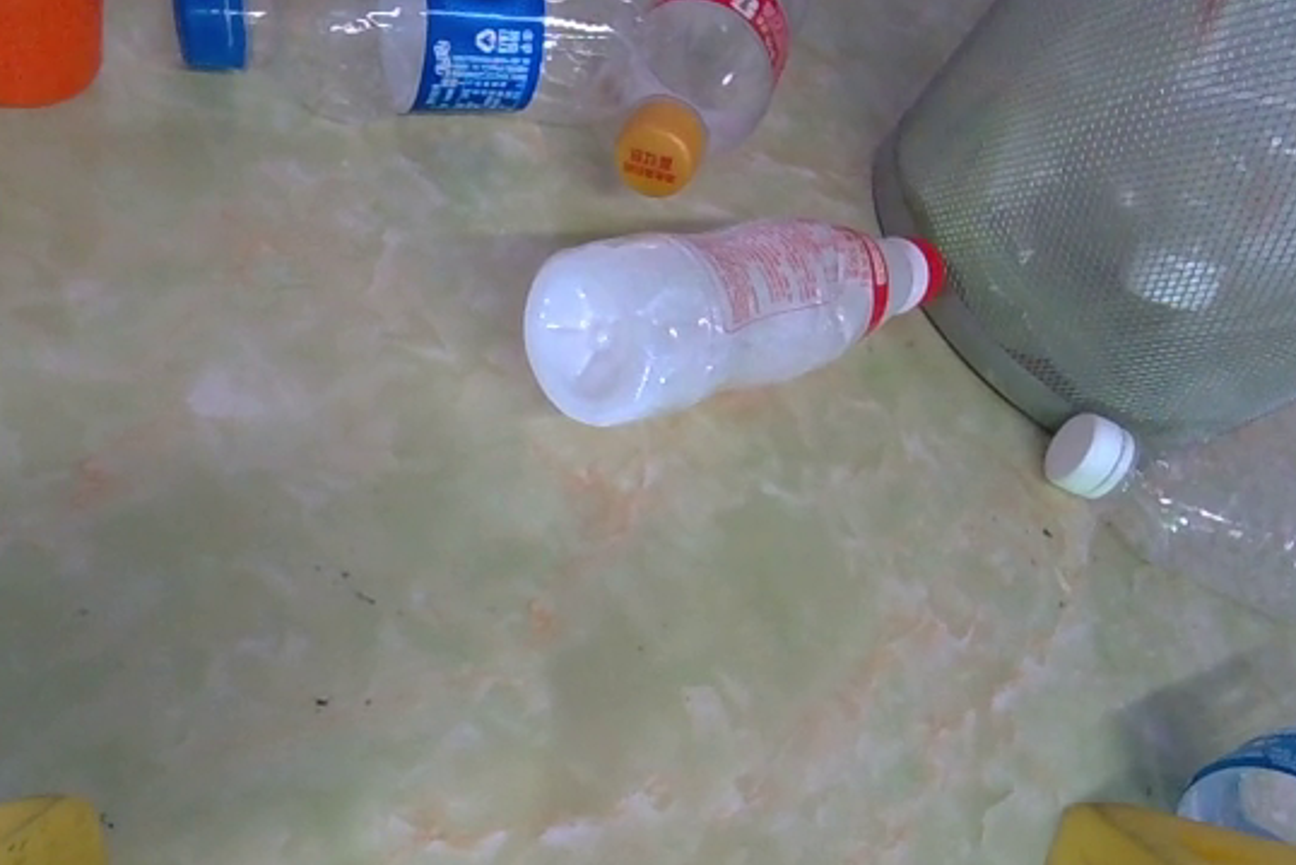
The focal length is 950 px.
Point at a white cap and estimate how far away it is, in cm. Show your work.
Pixel: (1092, 454)
Edge pixels: (1074, 494), (1106, 419)
Size in the image = sqrt((1106 - 1074)^2 + (494 - 419)^2) = 82 px
True size: about 3.3 cm
Depth = focal length * true size / size in the image = 950 * 3.3 / 82 = 38.2 cm
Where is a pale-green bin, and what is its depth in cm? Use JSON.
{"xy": [1143, 157], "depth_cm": 33.6}
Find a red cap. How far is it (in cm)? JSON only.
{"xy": [935, 271], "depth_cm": 39.1}
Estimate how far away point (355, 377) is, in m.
0.280
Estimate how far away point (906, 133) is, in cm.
43.6
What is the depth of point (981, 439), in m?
0.393
